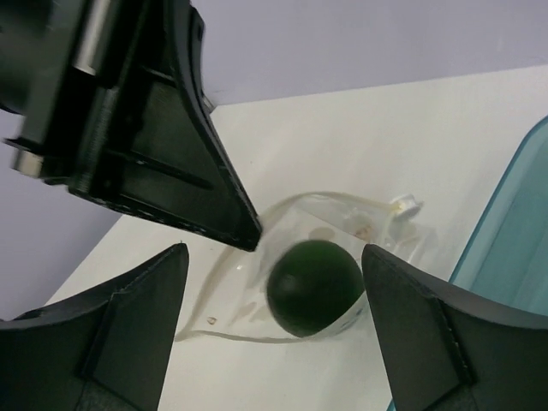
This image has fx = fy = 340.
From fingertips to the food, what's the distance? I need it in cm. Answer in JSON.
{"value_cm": 3.8}
